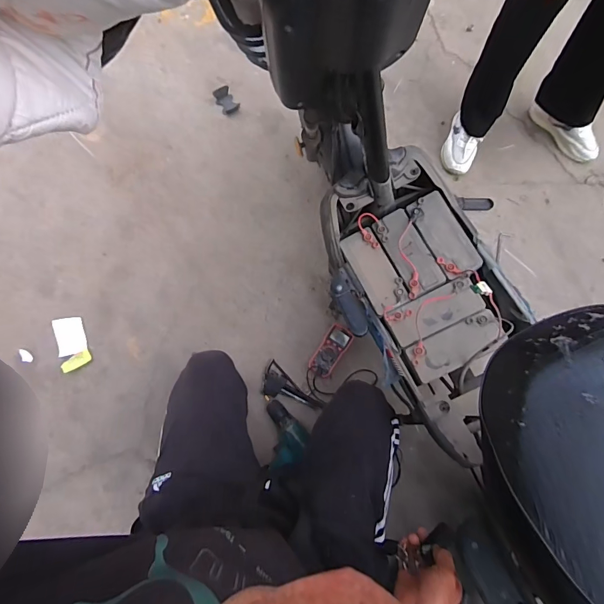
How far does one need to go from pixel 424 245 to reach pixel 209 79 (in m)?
0.94

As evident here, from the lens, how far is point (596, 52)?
0.98 metres

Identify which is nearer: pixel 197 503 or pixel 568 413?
pixel 568 413

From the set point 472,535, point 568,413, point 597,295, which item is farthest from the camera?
point 597,295

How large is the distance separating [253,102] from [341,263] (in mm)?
712

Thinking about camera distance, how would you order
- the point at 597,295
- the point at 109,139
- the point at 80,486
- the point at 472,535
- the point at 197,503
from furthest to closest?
1. the point at 109,139
2. the point at 597,295
3. the point at 80,486
4. the point at 472,535
5. the point at 197,503

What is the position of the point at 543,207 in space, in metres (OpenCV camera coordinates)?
(0.714, -0.279, 1.131)

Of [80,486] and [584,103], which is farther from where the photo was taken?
[584,103]

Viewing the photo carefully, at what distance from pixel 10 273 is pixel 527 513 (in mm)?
1230

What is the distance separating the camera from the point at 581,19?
96.8 cm

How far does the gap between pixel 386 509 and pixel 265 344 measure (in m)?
0.49

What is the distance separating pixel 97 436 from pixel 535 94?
1546mm

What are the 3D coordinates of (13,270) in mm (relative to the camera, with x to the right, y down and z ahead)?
(-781, -85, 1034)

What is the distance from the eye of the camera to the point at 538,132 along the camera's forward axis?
3.926 ft

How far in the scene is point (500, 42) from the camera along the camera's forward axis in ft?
3.04

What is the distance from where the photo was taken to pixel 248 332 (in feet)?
3.35

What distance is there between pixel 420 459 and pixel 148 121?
1249 mm

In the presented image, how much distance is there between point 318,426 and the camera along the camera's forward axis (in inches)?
29.82

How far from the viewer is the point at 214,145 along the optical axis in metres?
1.18

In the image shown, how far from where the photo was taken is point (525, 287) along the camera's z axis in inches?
41.49

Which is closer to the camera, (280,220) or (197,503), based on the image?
(197,503)

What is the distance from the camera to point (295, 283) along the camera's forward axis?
1066mm

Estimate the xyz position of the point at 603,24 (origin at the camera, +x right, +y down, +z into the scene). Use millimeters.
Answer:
(742, -684, 942)
